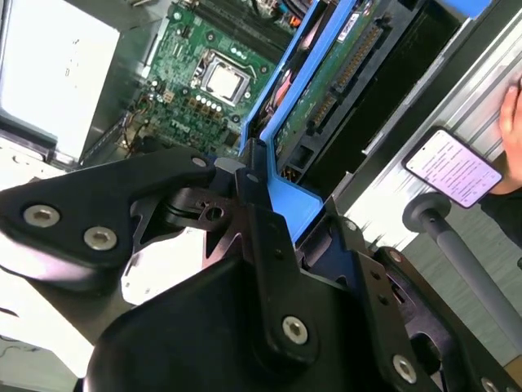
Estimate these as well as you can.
### Which side of the phone do I nudge, right or left, so it ends up closer to the middle of the image?
Right

### To move the phone toward the frame edge it is already nearest, should the wrist yaw left or right?
Left

